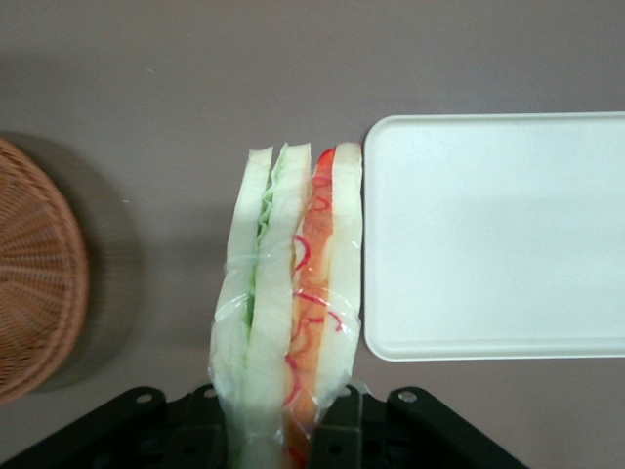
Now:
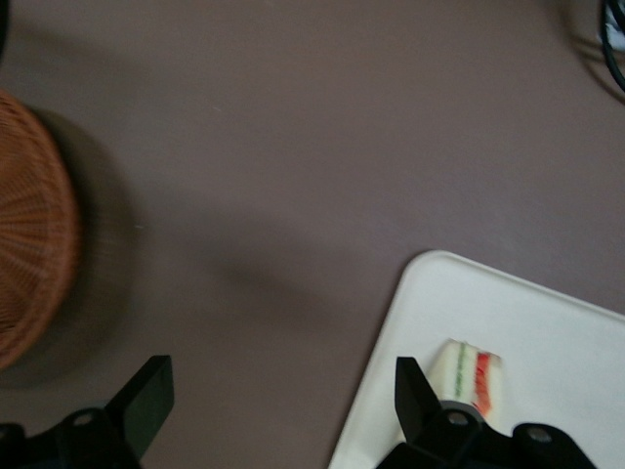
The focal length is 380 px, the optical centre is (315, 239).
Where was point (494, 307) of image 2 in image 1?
[446, 147]
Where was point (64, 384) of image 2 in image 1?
[121, 359]
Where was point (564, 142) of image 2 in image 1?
out of view
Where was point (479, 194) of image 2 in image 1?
[401, 58]
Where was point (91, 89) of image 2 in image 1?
[26, 96]
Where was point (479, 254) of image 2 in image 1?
[419, 108]
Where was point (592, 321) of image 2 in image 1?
[526, 128]
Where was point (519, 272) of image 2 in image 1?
[455, 111]
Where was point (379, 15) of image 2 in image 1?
out of view
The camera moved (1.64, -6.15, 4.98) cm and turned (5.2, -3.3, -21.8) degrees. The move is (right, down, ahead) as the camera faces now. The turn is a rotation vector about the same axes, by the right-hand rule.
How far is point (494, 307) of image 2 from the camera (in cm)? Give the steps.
Same point in image 1: (446, 147)
Lens distortion: small
Corrected for the turn = (446, 147) rotated by (-5.2, 3.3, 21.8) degrees = (488, 240)
Disparity in y = 240 - 307 = -67 px
Pixels from centre = 240 - 239 = 1 px
Depth = (focal length * move down - pixels from centre * move ahead) / disparity = (380 * (-6.15) - 1 * 4.98) / (-67) = (-2337 - 4.98) / (-67) = -2341.98 / (-67) = 35.0 cm
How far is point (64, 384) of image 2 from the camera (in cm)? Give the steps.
Same point in image 1: (121, 359)
Lens distortion: small
Corrected for the turn = (121, 359) rotated by (-5.2, 3.3, 21.8) degrees = (107, 316)
Disparity in y = 316 - 384 = -68 px
Pixels from centre = 316 - 239 = 77 px
Depth = (focal length * move down - pixels from centre * move ahead) / disparity = (380 * (-6.15) - 77 * 4.98) / (-68) = (-2337 - 383.46) / (-68) = -2720.46 / (-68) = 40.0 cm
